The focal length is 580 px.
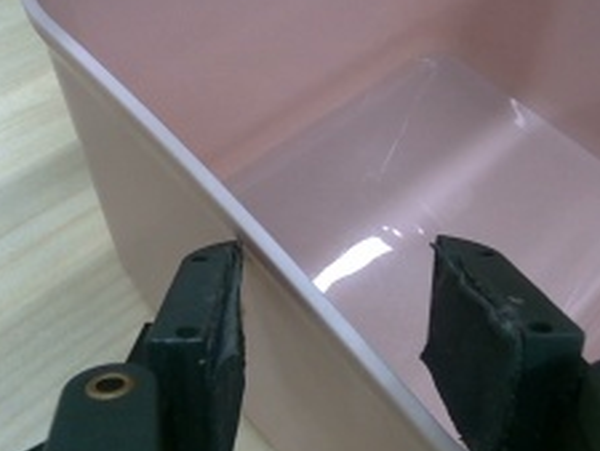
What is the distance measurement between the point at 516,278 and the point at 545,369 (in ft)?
0.06

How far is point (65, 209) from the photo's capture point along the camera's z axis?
244mm

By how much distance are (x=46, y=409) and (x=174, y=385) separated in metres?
0.15

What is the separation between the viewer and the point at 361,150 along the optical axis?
0.881 ft

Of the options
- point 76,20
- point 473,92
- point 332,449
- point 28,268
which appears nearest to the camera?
point 332,449

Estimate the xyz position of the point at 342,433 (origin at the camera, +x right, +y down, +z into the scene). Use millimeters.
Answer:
(8, 40, 110)

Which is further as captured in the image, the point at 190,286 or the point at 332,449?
the point at 332,449

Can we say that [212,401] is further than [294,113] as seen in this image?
No

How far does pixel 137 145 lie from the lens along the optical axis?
11.2cm

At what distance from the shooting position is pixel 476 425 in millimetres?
80

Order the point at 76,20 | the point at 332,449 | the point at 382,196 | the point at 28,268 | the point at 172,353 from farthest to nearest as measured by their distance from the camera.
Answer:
1. the point at 382,196
2. the point at 28,268
3. the point at 76,20
4. the point at 332,449
5. the point at 172,353

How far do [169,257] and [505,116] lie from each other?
0.20 meters

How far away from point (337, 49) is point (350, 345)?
0.642ft

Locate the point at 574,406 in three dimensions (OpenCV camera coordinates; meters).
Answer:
(0.033, 0.022, 0.069)

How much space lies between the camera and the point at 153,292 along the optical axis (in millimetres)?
201

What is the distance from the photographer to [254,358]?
0.457ft

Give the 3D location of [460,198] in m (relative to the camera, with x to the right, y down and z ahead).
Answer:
(0.071, -0.012, 0.260)

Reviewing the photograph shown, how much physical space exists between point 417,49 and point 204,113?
0.13 metres

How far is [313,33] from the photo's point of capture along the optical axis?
9.35 inches

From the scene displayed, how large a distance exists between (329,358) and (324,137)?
189 mm

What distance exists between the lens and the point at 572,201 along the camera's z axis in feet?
0.86

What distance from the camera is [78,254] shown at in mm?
232

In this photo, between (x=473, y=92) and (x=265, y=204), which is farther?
(x=473, y=92)
